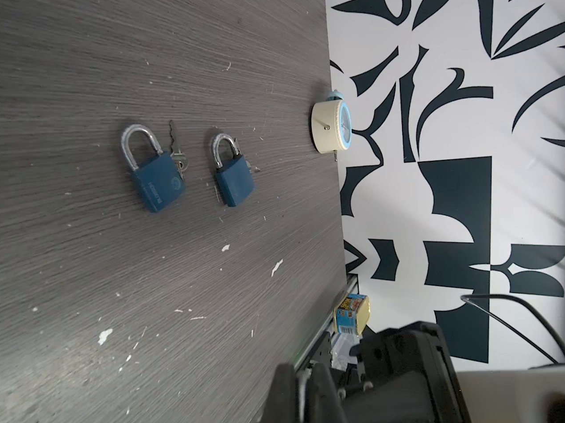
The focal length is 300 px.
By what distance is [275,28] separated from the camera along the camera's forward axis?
1.393 ft

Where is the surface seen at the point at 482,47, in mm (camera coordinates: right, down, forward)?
(368, -281, 527)

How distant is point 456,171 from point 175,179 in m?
0.556

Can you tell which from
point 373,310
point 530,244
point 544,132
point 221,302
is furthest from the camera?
point 373,310

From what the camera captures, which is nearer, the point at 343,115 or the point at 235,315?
the point at 235,315

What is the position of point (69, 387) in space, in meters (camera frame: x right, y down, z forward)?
(-0.140, 0.109, 0.203)

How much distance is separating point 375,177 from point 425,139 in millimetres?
127

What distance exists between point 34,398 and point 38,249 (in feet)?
0.274

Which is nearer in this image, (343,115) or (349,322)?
(343,115)

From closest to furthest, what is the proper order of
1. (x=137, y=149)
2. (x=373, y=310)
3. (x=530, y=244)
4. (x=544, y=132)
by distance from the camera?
(x=137, y=149), (x=544, y=132), (x=530, y=244), (x=373, y=310)

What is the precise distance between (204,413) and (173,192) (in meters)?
0.212

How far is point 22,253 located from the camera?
0.183 metres

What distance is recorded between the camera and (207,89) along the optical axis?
1.024 ft

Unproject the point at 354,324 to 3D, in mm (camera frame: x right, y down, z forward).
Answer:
(145, 211, 585)

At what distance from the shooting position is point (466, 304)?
2.059 ft

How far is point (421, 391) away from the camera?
5.18 inches

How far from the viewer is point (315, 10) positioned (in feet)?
1.788

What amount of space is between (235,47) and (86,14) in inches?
6.53

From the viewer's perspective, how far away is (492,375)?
122mm

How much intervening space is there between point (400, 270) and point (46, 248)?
0.658m

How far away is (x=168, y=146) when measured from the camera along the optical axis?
0.271 metres

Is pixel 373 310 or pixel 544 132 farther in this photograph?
pixel 373 310

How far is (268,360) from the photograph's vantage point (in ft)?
1.325
